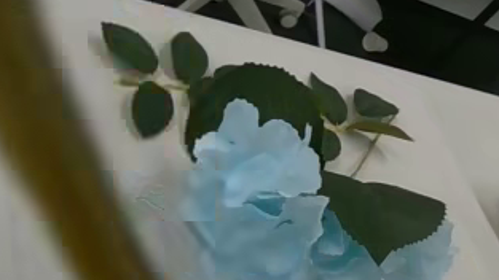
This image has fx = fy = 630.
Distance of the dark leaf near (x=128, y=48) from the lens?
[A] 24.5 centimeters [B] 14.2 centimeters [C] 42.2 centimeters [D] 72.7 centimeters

C

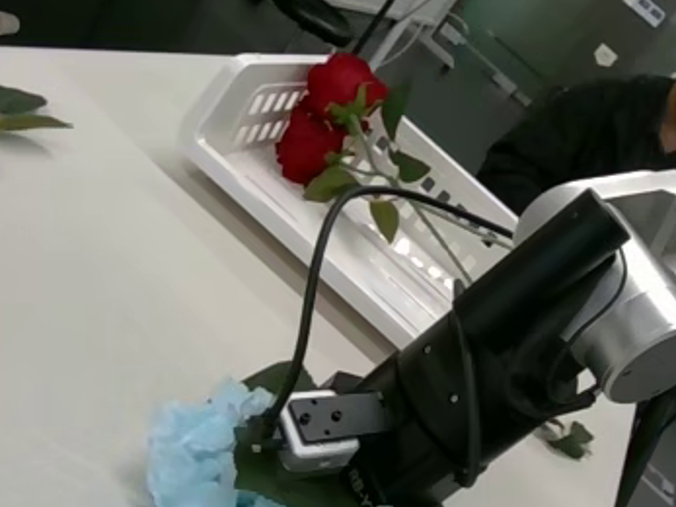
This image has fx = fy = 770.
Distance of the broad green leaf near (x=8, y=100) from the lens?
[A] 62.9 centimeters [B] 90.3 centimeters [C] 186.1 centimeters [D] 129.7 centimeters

A

